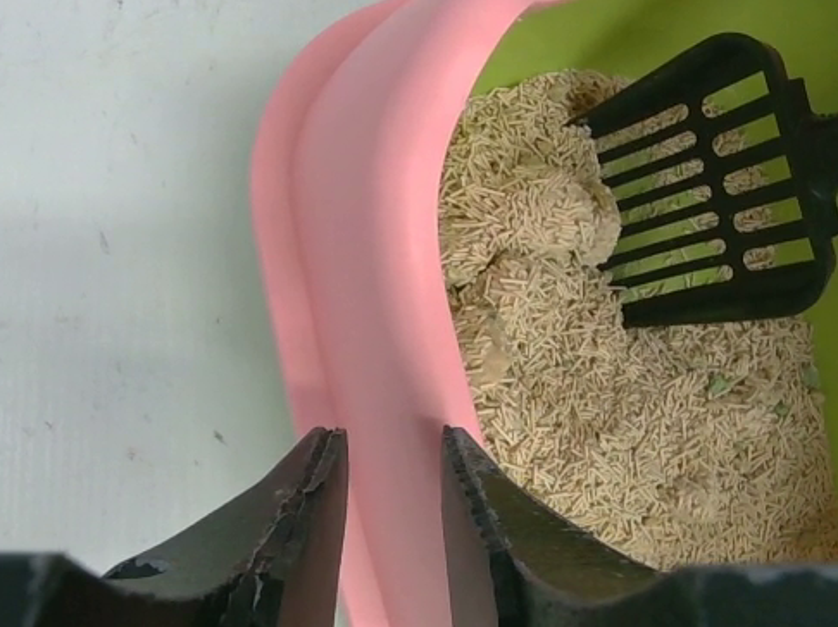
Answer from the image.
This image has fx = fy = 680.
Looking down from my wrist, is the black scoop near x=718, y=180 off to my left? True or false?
False
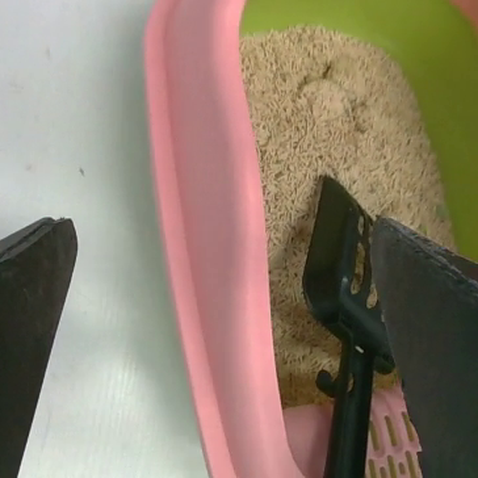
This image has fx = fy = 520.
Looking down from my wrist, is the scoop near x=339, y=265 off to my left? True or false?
False
